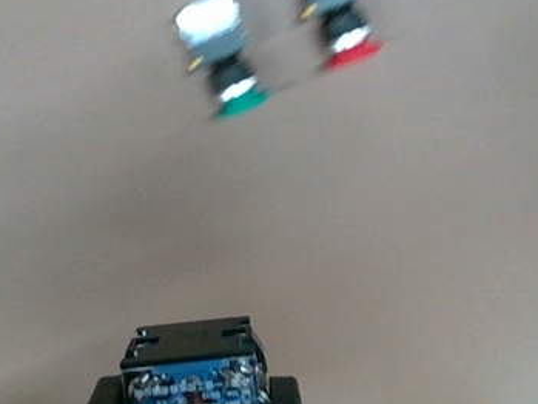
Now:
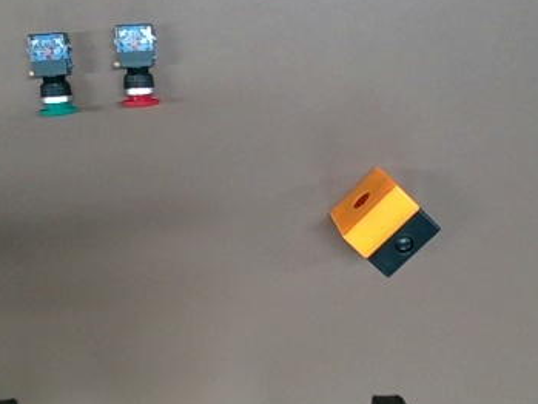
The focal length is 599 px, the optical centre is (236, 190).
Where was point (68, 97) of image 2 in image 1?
[250, 82]
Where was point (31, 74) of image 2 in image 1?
[192, 66]
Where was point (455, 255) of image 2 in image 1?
out of view
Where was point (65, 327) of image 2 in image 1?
[317, 382]
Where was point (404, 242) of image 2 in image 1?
out of view
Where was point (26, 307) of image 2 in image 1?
hidden
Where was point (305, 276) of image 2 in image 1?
out of view
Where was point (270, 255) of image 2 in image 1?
out of view
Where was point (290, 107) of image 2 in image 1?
out of view
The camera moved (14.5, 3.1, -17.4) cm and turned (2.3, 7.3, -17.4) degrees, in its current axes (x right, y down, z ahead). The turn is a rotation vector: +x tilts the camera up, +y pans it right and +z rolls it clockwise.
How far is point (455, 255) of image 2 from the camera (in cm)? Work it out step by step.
Match in image 1: out of view, so can't triangulate
Depth by eye: about 66.2 cm
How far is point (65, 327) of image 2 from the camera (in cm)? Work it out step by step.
Match in image 1: (317, 382)
Lens distortion: small
Corrected for the turn = (317, 382) rotated by (-2.3, -7.3, 17.4) degrees = (177, 412)
Parallax in x = 177 - 65 = 112 px
Pixels from centre = 177 - 236 = -59 px
Depth = (focal length * move right - pixels from centre * move ahead) / parallax = (599 * 14.5 - (-59) * (-17.4)) / 112 = (8685.5 - 1026.6) / 112 = 7658.9 / 112 = 68.4 cm
